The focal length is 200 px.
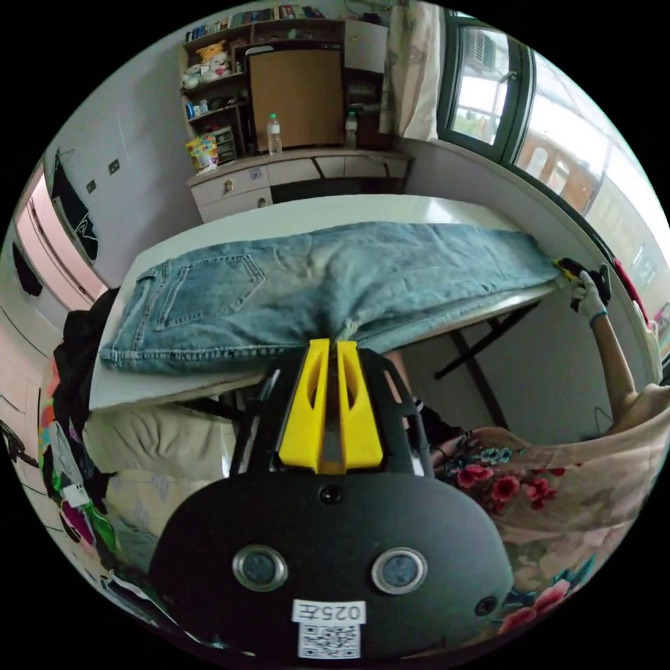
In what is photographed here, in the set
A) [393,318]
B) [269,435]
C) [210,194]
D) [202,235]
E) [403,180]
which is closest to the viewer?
[269,435]

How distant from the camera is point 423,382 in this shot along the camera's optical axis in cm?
112.2

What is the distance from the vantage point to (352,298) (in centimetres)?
23.3

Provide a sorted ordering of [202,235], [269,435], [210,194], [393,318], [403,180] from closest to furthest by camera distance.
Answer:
[269,435] < [393,318] < [202,235] < [210,194] < [403,180]

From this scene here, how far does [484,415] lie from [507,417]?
154 mm

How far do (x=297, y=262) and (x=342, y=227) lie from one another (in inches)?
5.20

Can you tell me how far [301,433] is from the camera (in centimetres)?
6.8

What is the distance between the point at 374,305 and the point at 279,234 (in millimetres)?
256

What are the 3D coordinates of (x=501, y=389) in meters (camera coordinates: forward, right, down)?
(0.911, 0.974, 0.283)

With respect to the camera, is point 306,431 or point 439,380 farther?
point 439,380

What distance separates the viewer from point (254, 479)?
4.7cm

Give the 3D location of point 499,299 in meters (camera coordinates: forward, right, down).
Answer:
(0.290, 0.302, -0.080)

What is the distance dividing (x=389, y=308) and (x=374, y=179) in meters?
1.293

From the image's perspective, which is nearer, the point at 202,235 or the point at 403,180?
the point at 202,235

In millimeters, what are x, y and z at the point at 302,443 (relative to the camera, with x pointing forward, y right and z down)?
(64, -13, 37)

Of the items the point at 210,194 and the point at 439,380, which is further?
the point at 439,380

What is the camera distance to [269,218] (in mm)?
373

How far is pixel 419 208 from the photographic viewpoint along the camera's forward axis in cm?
45.0

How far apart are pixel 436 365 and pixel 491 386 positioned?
1.294 ft

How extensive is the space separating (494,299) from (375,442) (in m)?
0.369

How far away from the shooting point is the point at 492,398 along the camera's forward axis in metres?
0.992

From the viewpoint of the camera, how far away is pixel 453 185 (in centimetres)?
73.3

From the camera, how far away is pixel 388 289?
23.9 cm
